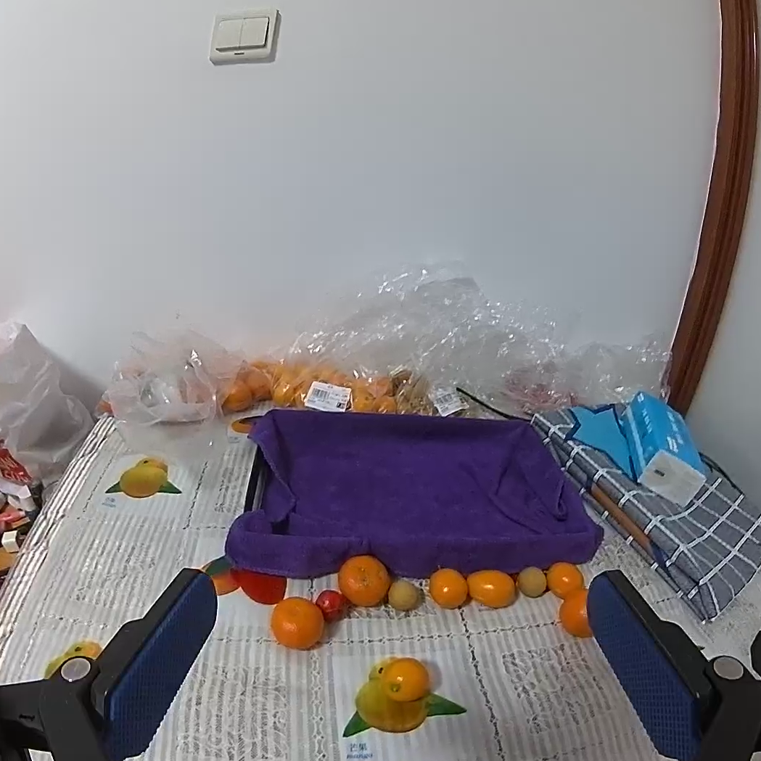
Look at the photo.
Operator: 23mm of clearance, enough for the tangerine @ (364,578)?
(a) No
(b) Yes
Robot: (a)
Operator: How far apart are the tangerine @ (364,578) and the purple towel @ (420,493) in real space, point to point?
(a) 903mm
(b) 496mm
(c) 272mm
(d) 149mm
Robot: (d)
